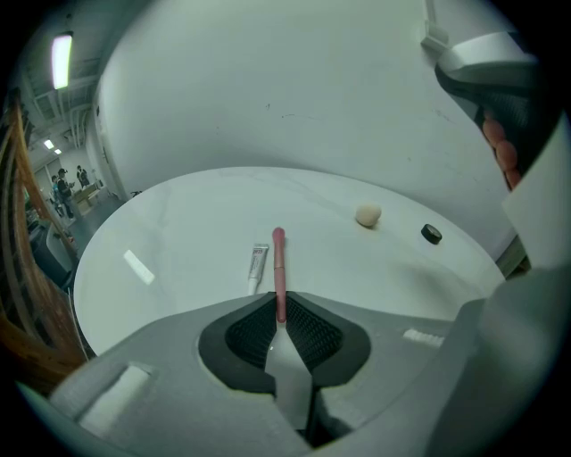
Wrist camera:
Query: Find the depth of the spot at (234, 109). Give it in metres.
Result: 0.412 metres
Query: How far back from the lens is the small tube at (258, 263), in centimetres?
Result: 15.1 centimetres
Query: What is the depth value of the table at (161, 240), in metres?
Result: 0.169 metres
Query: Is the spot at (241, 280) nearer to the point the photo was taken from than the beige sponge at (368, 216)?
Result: yes
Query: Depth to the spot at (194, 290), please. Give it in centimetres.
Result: 12.3 centimetres
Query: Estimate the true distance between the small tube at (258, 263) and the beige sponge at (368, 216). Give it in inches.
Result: 7.7 inches
